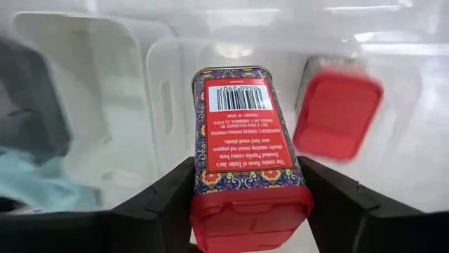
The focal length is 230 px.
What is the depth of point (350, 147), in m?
0.163
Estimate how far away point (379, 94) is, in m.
0.145
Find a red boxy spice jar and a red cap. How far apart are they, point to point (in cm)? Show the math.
Red boxy spice jar: at (245, 133), depth: about 9.9 cm
Red cap: at (250, 210), depth: about 8.1 cm
Difference in the image plane: about 2.7 cm
Depth difference = 9.9 - 8.1 = 1.8 cm
Straight-line distance = sqrt(difference in the image plane^2 + depth difference^2) = sqrt(2.7^2 + 1.8^2) = 3.2 cm
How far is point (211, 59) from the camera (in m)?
0.249
